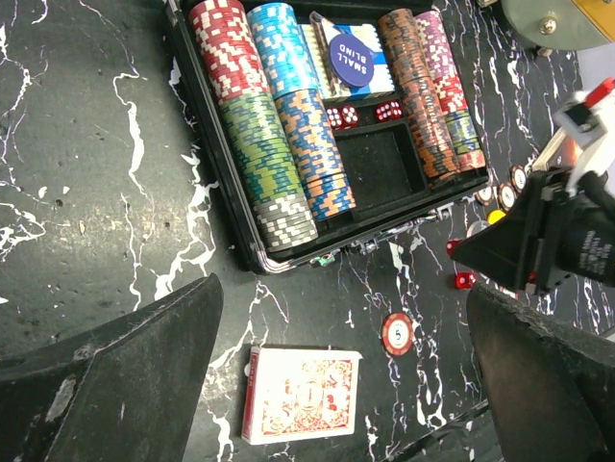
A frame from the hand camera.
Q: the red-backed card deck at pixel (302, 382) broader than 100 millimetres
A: No
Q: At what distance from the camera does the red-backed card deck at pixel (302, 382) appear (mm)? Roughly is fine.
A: 315 millimetres
